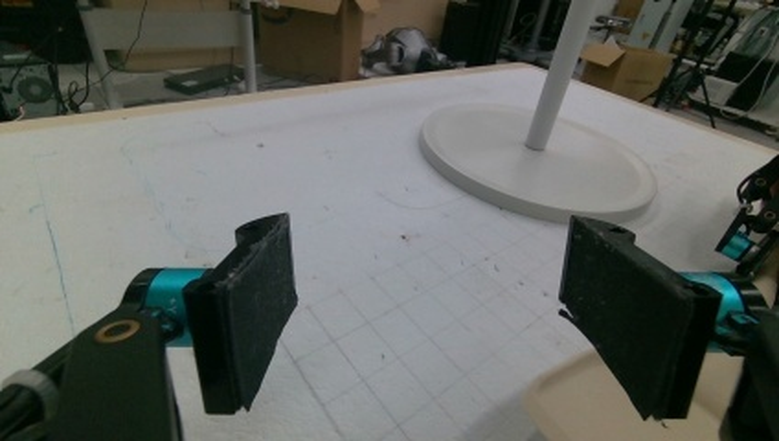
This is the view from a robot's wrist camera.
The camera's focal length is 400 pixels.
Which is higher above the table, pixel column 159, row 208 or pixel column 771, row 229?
Pixel column 771, row 229 is higher.

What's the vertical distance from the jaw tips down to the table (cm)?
The drop is 8.5 cm.

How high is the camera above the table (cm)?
The camera is at 15.7 cm.

